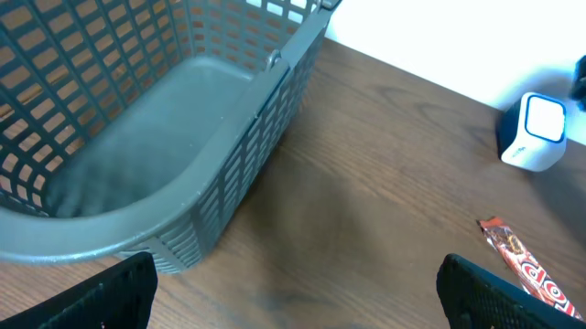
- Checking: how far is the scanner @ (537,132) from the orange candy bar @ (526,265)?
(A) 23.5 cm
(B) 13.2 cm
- A
